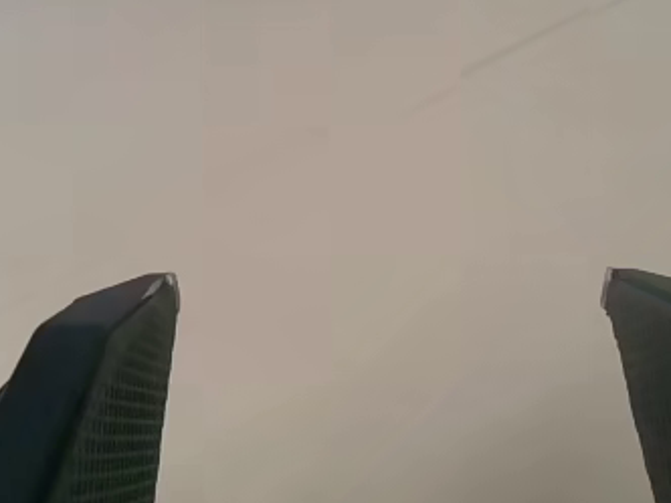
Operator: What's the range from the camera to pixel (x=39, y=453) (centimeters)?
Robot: about 6.3 centimeters
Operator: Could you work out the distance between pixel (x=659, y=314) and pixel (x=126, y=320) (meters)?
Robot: about 0.056 meters
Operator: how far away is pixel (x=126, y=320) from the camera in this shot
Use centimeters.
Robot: about 8.0 centimeters
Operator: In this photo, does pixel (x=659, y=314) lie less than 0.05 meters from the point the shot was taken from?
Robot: nope
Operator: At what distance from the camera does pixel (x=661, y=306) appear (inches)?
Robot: about 3.4 inches
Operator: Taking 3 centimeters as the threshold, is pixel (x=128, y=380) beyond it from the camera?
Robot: yep
